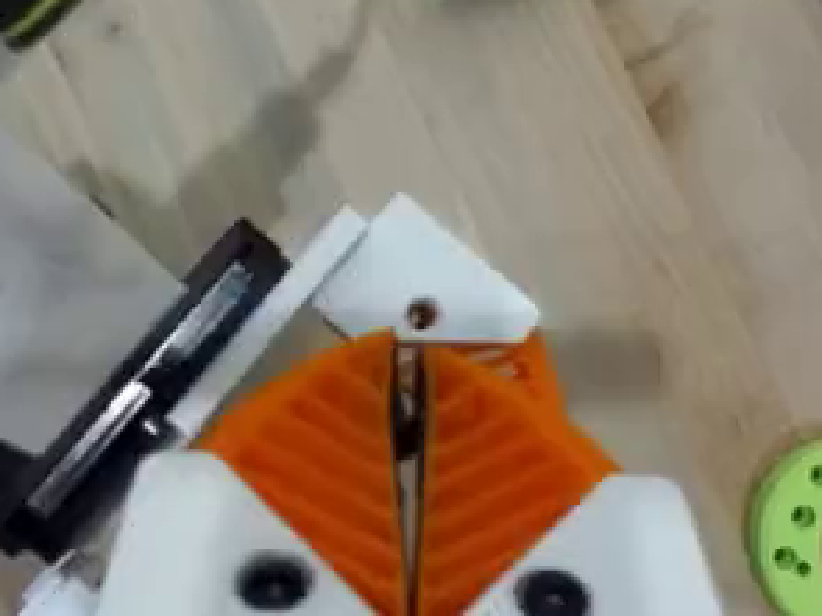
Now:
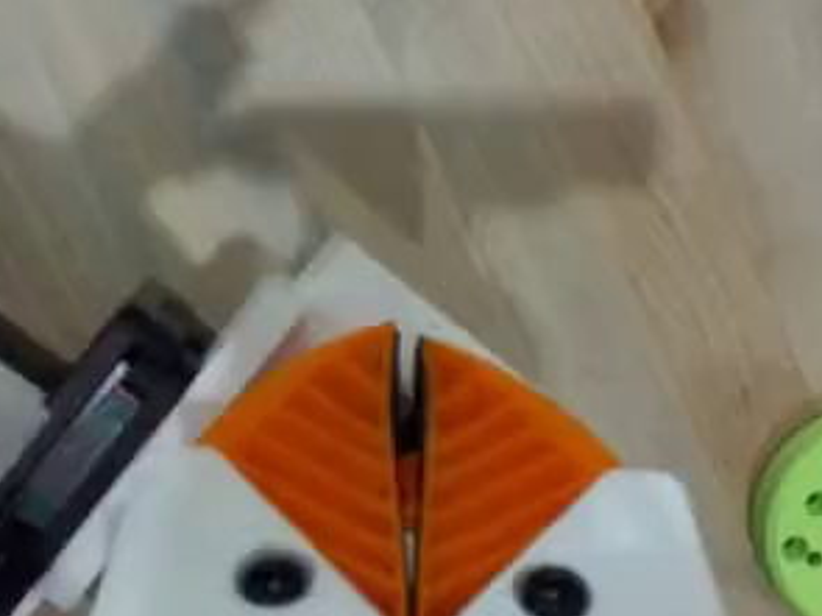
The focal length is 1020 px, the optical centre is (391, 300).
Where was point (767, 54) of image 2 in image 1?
[741, 137]
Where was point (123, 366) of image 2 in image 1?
[236, 264]
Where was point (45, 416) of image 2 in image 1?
[183, 289]
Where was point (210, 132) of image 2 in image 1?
[287, 191]
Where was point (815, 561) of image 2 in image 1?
[803, 571]
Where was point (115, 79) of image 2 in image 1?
[214, 148]
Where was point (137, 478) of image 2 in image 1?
[245, 341]
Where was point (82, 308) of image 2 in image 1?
hidden
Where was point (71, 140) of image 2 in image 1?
[176, 195]
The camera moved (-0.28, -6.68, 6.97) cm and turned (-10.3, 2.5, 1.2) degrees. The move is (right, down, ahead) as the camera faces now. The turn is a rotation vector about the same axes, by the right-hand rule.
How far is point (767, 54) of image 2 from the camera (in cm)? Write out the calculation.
Match in image 1: (741, 137)
Lens distortion: small
Without the rotation = (741, 137) rotated by (10.3, -2.5, -1.2) degrees = (701, -62)
Shift in y = -62 - 54 = -116 px
Pixels from centre = -62 - 300 = -362 px
Depth = (focal length * move down - pixels from centre * move ahead) / shift = (1020 * (-6.68) - (-362) * 6.97) / (-116) = (-6813.6 - (-2523.14)) / (-116) = -4290.46 / (-116) = 37.0 cm
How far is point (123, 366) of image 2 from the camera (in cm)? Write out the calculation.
Match in image 1: (236, 264)
Lens distortion: small
Without the rotation = (236, 264) rotated by (10.3, -2.5, -1.2) degrees = (183, 80)
Shift in y = 80 - 366 = -286 px
Pixels from centre = 80 - 300 = -220 px
Depth = (focal length * move down - pixels from centre * move ahead) / shift = (1020 * (-6.68) - (-220) * 6.97) / (-286) = (-6813.6 - (-1533.4)) / (-286) = -5280.2 / (-286) = 18.5 cm
